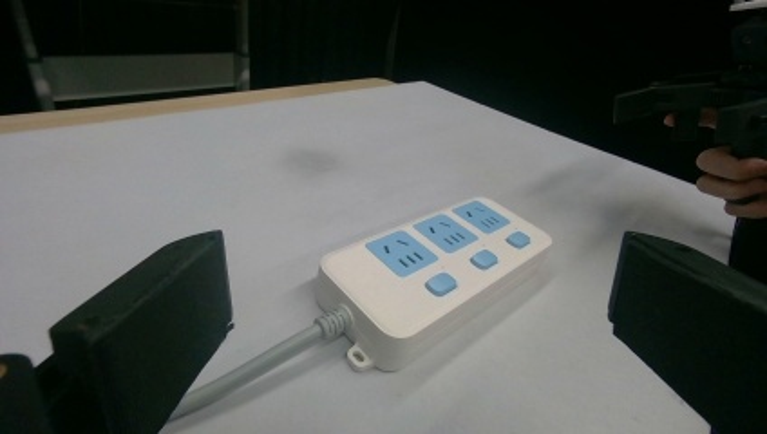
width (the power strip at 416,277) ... 7.5 centimeters
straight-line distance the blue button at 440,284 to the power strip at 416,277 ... 1.4 centimeters
